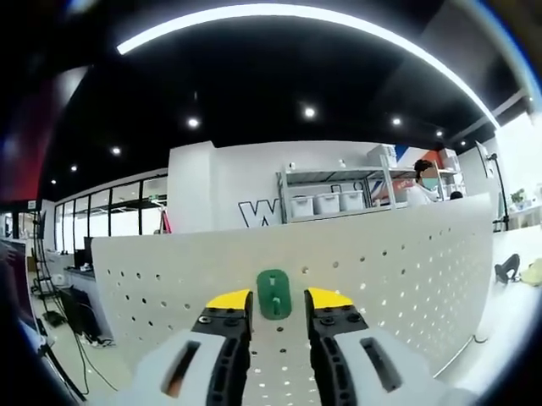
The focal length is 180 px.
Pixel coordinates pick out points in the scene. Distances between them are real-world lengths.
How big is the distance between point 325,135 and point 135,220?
4114 mm

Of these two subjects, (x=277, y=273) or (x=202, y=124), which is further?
(x=202, y=124)

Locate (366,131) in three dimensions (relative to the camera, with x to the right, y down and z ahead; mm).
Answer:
(1758, -1466, 2936)

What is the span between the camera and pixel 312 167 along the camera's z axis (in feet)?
9.184

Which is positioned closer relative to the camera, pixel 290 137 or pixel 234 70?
pixel 234 70

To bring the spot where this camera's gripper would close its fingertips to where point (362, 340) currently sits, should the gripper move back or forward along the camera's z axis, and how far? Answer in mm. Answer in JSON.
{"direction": "back", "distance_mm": 71}

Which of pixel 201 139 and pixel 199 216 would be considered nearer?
pixel 199 216

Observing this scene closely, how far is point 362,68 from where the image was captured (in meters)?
1.681

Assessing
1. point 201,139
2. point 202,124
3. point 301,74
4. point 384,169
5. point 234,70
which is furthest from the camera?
point 201,139

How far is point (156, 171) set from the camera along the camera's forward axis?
3097 mm

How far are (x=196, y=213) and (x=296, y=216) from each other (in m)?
1.342

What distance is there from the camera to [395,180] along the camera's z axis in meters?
2.747

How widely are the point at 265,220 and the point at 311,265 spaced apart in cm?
248.3

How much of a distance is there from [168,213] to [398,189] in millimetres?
3858

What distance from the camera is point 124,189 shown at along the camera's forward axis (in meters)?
2.966

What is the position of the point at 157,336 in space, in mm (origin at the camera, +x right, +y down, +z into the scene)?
(-120, 131, 116)

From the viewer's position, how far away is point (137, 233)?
9.221ft

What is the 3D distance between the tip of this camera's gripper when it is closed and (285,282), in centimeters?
1.5

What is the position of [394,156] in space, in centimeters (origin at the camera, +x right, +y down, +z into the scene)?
(194.1, -83.5, 238.1)

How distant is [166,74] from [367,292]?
8.814ft

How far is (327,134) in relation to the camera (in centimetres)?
298.0

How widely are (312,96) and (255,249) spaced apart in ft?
9.142

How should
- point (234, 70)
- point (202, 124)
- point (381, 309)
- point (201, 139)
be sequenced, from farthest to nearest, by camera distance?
point (201, 139) → point (202, 124) → point (234, 70) → point (381, 309)

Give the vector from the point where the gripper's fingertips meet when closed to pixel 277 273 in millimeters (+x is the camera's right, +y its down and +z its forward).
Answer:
(4, 1, 8)

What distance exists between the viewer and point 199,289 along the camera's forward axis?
0.127m

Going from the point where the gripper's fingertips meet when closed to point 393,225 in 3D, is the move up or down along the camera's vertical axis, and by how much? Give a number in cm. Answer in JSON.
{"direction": "up", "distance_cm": 3.3}

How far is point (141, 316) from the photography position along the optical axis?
11.8 centimetres
